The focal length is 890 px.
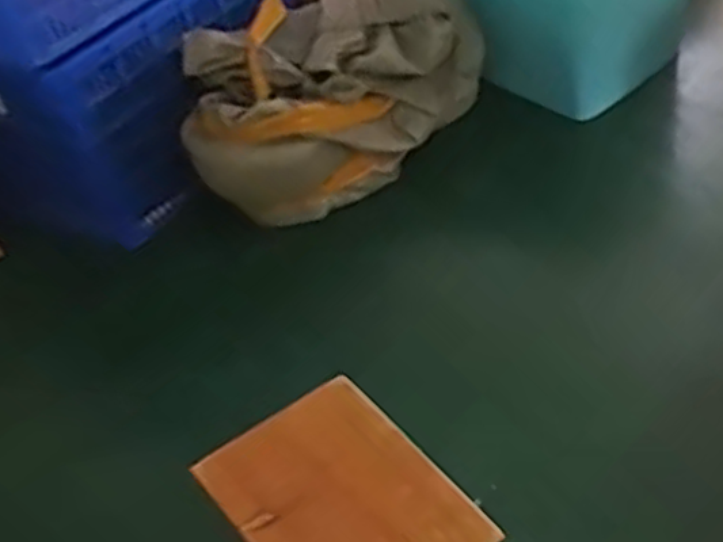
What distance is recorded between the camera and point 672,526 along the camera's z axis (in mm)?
1178

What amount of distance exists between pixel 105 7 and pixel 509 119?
2.509ft

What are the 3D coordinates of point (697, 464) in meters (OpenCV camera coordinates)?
(0.485, 0.281, 1.214)

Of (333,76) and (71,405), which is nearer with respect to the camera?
(333,76)

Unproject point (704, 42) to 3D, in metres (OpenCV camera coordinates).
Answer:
(0.827, -0.564, 2.087)

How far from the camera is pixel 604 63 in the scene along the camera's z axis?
1857 millimetres

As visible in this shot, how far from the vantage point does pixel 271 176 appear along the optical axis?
174.8 cm

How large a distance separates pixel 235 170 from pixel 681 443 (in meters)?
0.953

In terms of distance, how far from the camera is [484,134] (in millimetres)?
1917

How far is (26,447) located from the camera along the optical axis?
188.8 centimetres

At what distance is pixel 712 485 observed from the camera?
3.913 feet

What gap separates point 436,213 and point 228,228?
410mm

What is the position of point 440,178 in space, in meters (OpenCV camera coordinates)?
(0.169, -0.193, 1.894)

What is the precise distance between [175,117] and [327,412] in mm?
879

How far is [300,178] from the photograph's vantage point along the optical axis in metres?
1.753

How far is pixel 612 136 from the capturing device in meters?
1.940

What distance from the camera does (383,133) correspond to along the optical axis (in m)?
1.774

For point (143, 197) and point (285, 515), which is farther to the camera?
point (143, 197)

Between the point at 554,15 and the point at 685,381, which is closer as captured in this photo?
the point at 685,381

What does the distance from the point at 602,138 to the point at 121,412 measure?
114.7 cm

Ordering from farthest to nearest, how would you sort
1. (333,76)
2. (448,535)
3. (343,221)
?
(343,221), (333,76), (448,535)

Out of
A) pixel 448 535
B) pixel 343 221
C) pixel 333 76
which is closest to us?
pixel 448 535

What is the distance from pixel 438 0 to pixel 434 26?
0.054 metres
